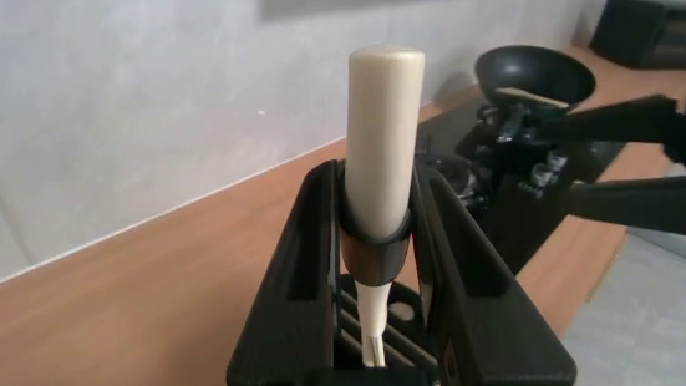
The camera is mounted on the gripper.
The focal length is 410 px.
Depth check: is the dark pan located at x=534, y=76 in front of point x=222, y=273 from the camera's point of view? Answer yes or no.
No
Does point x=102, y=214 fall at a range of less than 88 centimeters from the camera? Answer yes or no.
Yes
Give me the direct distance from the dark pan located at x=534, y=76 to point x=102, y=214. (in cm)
104.2 centimeters
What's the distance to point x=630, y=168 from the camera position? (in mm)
871 millimeters
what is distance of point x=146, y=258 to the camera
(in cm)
62.0 centimeters
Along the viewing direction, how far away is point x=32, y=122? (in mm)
531 millimeters
